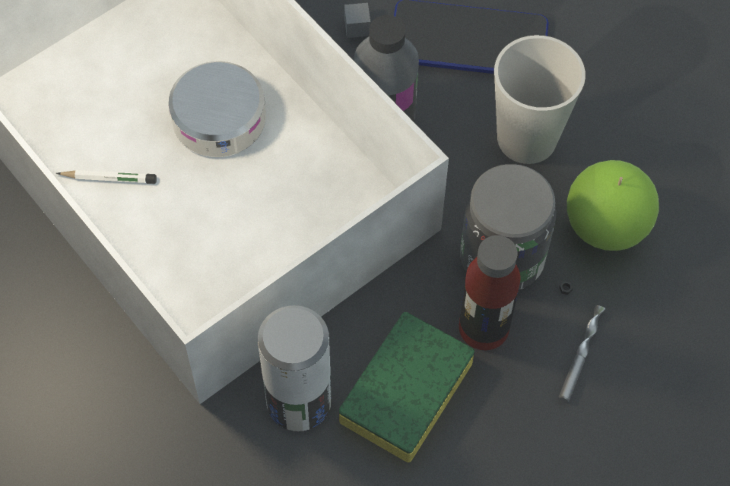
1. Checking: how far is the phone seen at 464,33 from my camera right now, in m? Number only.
1.38
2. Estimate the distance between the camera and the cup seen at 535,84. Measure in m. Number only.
1.31
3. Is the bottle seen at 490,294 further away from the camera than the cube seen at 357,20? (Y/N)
N
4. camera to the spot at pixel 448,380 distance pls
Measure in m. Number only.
1.20
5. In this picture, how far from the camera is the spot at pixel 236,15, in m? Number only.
1.39
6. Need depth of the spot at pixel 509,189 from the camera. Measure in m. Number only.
1.20
